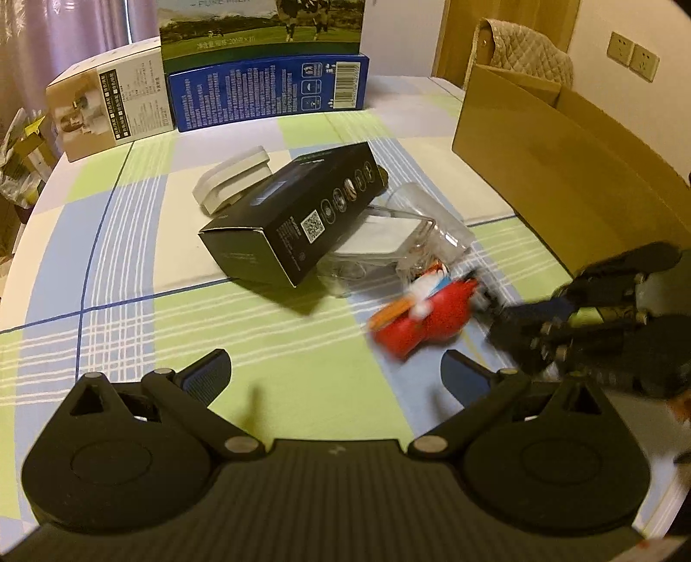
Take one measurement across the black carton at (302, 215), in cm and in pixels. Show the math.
Real size ~ 14.6 cm
Opposite edges: (224, 273), (376, 163)
Apparent size = sqrt((376 - 224)**2 + (273 - 163)**2) = 188 px
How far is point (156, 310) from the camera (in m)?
0.217
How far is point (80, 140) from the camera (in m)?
0.323
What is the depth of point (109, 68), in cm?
27.3
